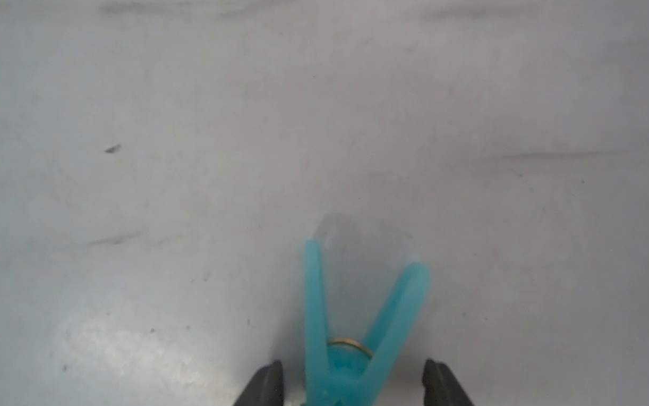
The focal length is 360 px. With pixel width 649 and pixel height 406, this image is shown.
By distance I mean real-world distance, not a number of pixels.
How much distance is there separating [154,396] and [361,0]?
11.0cm

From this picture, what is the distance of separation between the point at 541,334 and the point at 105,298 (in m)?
0.117

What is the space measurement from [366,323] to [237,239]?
1.59 inches

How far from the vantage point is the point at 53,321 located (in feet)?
0.325

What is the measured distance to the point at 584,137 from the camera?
0.088m

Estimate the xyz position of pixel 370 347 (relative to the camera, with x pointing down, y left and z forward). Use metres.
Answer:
(0.036, -0.013, 0.098)

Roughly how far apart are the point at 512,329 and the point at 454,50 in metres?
0.073

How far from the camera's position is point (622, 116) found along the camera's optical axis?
87 millimetres

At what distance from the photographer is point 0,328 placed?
99 mm

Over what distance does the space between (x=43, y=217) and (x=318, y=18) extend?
81 millimetres

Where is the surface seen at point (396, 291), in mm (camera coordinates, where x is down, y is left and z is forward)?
(22, -20, 96)

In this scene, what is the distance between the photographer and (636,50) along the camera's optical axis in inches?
3.31

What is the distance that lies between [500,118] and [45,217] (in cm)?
11.6

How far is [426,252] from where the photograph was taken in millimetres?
95

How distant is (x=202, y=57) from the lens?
0.286ft

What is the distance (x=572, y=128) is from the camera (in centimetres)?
8.8

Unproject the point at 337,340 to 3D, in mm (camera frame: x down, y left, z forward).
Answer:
(34, -4, 99)

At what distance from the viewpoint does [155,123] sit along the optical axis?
0.295 feet
